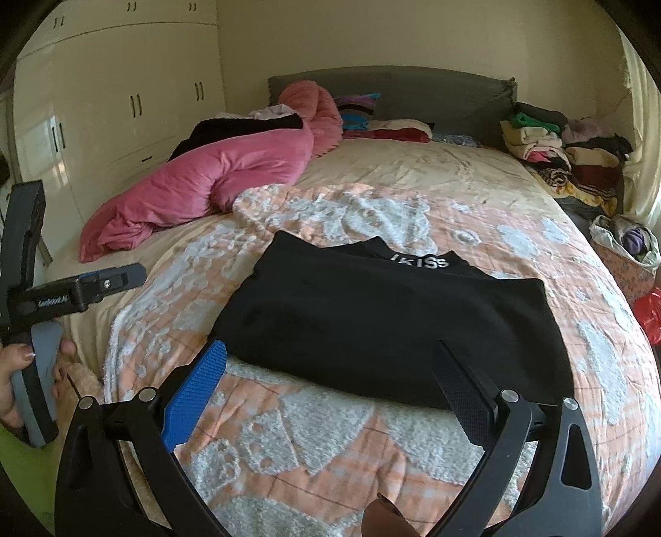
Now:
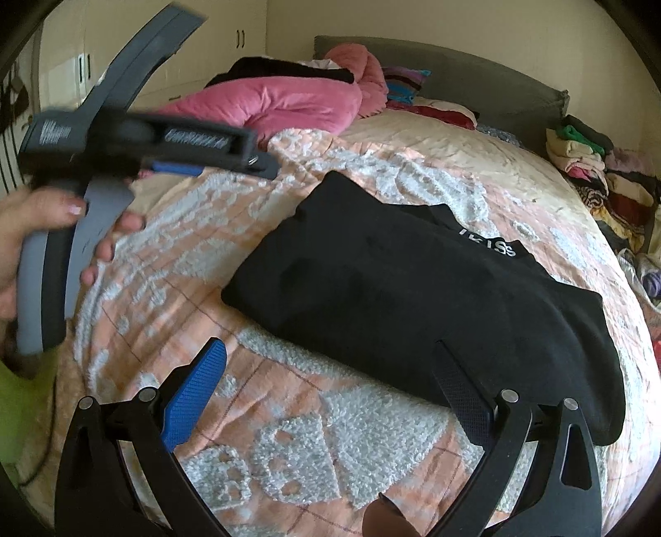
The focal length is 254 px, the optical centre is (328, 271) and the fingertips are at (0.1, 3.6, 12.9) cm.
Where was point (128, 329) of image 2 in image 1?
[146, 373]
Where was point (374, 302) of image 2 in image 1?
[311, 329]
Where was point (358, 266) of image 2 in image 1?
[297, 306]
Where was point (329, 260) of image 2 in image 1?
[276, 305]
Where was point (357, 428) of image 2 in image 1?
[304, 416]
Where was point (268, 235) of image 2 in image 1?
[235, 292]
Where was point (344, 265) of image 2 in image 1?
[288, 305]
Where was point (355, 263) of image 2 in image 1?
[295, 304]
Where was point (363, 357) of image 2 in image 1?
[309, 370]
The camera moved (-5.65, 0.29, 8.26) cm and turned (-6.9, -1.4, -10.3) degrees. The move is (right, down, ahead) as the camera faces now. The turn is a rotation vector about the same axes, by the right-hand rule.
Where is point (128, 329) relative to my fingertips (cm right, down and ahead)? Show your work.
In image 1: (146, 373)
Lens distortion: too large to triangulate
Depth ~ 17.8 cm
Right of the camera ~ -18.7 cm
Down from the camera ~ 5.5 cm
Offset = (right, down, depth) - fingertips = (-18.7, 5.5, 17.8) - (0.1, 3.6, 12.9) = (-18.8, 1.9, 4.9) cm
Between the fingers? no
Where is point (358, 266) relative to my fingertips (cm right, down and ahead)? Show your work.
In image 1: (297, 306)
Lens distortion: small
With the camera's turn undone = (297, 306) rotated by (6.9, 1.4, 10.3) degrees = (301, 270)
Parallax in x = 301 - 358 = -57 px
Pixels from centre = 301 - 328 = -27 px
Depth = (focal length * move right - pixels from centre * move ahead) / parallax = (254 * (-5.65) - (-27) * 8.26) / (-57) = (-1435.1 - (-223.02)) / (-57) = -1212.08 / (-57) = 21.3 cm
Right of the camera = (x - centre x) * depth / focal length = (358 - 328) * 21.3 / 254 = 2.5 cm
Down from the camera = (y - centre y) * depth / focal length = (266 - 271) * 21.3 / 254 = -0.4 cm
Offset = (right, down, depth) - fingertips = (2.5, -0.4, 21.3) - (0.1, 3.6, 12.9) = (2.4, -4.0, 8.4) cm
Between the fingers? no
